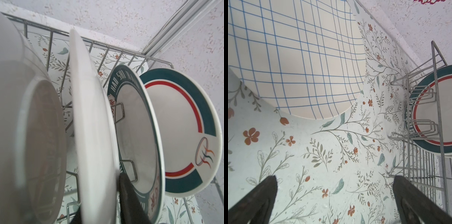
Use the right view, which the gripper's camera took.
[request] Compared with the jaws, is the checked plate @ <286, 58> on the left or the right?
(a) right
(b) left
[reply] b
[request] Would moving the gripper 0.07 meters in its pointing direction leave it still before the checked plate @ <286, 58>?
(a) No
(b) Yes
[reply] b
